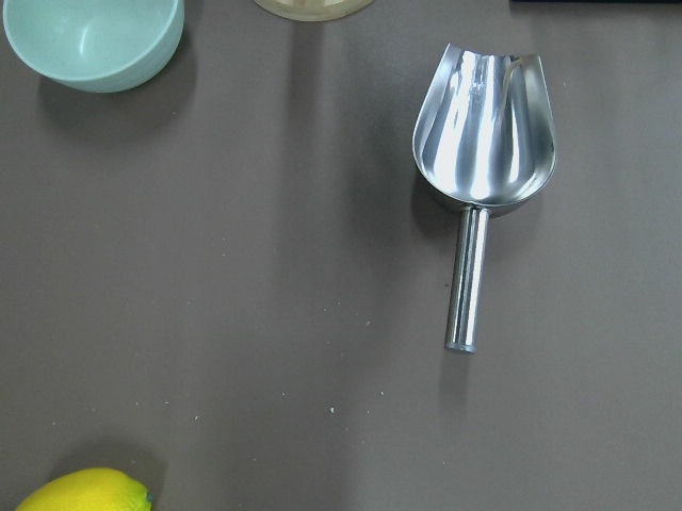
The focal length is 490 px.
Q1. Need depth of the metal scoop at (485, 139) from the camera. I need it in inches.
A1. About 14.1 in

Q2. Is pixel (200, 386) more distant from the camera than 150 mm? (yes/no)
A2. Yes

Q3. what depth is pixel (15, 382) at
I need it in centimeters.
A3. About 36.7 cm

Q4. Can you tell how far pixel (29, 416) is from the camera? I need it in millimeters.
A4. About 362 mm

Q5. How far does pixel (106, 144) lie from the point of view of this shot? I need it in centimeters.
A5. About 40.0 cm

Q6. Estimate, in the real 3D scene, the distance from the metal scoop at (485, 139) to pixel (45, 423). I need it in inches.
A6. About 15.1 in

